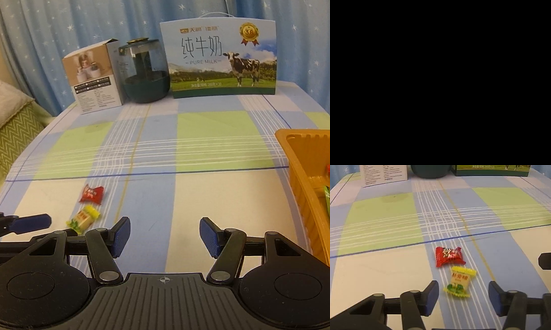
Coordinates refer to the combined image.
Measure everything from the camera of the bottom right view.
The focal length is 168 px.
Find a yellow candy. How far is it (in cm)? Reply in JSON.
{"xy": [459, 281], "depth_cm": 19.4}
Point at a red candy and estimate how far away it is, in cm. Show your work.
Position in the image: (450, 255)
Endpoints: (435, 257), (462, 254)
Span in the image = sqrt((462 - 435)^2 + (257 - 254)^2) = 27 px
Actual span: about 3.7 cm
Distance = focal length * actual span / span in the image = 168 * 3.7 / 27 = 23.0 cm
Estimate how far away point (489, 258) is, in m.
0.241
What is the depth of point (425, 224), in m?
0.283
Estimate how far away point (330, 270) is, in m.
0.188
